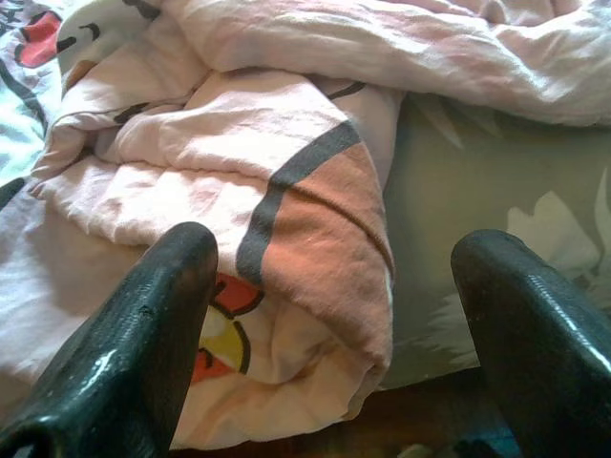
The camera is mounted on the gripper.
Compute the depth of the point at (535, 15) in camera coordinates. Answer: 6.9 inches
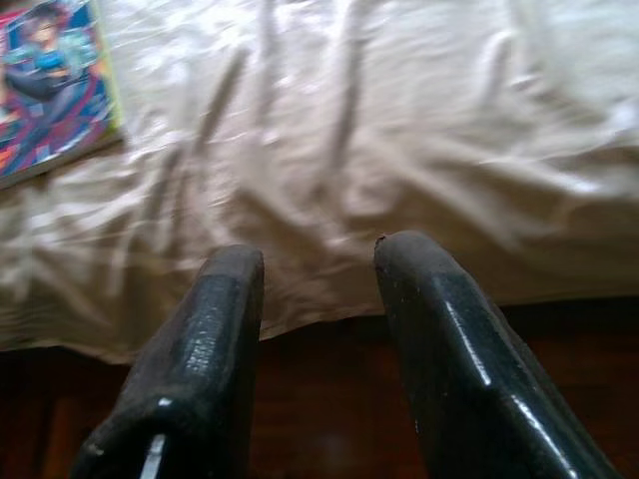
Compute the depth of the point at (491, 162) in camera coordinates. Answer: 13.6 inches
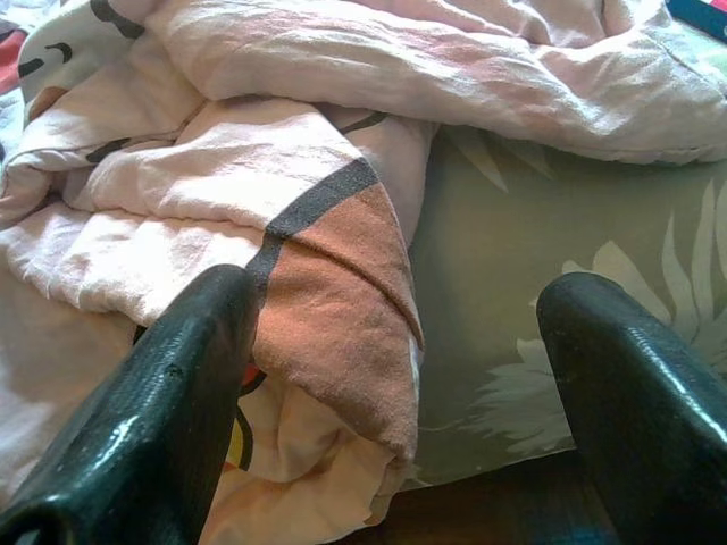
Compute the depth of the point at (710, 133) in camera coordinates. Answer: 6.8 inches
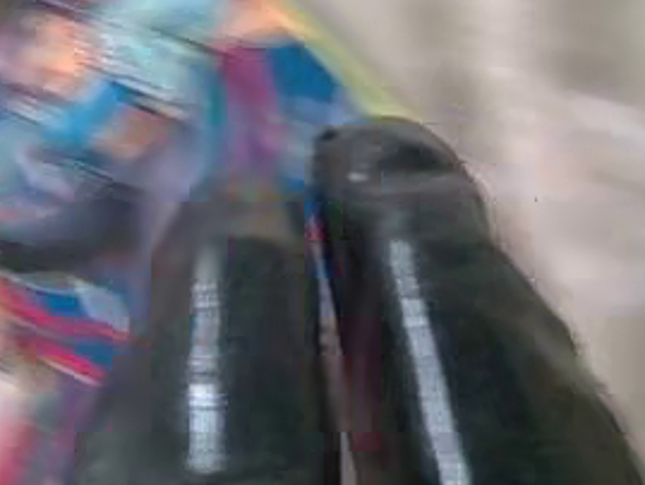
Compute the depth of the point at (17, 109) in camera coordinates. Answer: 10.2 inches
